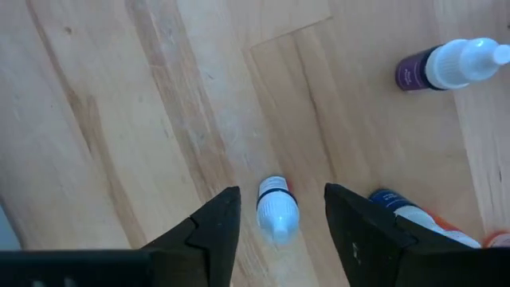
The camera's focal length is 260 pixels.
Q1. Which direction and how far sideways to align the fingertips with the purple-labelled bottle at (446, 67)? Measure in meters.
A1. For the purple-labelled bottle at (446, 67): 0.058m right.

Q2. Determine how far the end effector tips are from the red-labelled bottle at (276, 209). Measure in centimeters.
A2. Around 1.5cm, I'd say.

